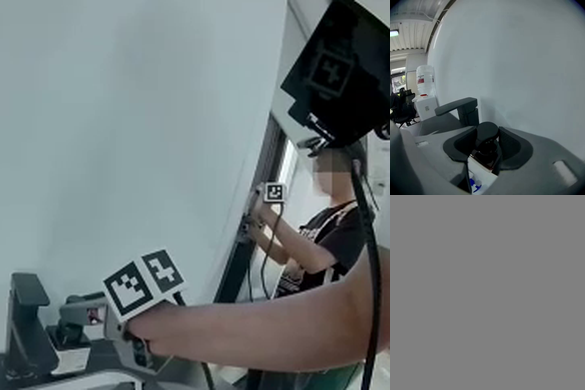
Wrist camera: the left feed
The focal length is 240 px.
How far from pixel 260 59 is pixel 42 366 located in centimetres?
97.0

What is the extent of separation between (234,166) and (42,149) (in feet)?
1.835

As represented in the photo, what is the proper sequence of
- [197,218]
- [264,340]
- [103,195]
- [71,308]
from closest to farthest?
[264,340], [71,308], [103,195], [197,218]

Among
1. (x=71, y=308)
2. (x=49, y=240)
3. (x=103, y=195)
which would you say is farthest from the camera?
(x=103, y=195)

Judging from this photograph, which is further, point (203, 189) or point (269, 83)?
point (269, 83)

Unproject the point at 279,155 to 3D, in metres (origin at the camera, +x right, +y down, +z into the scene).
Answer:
(0.512, -0.249, 1.542)

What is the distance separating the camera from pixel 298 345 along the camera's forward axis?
0.796 ft

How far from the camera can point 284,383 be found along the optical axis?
69.0cm

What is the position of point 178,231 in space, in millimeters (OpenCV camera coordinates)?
(-42, 92, 628)

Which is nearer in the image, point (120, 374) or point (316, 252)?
point (120, 374)

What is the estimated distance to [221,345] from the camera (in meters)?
0.256

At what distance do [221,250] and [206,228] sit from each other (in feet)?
0.436

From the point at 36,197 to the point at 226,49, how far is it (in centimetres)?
61.1

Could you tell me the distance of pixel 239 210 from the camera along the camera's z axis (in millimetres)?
847

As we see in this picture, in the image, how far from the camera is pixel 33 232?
1.123 ft

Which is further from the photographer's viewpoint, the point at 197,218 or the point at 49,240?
the point at 197,218

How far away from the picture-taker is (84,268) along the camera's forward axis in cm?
42.5

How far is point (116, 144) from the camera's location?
1.498 feet

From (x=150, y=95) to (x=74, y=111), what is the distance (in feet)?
0.556

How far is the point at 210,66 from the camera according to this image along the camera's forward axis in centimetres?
62.8

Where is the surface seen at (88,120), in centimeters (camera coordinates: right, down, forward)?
(-17.8, -13.8, 40.6)

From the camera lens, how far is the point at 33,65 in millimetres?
323

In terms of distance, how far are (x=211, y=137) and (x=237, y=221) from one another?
313mm
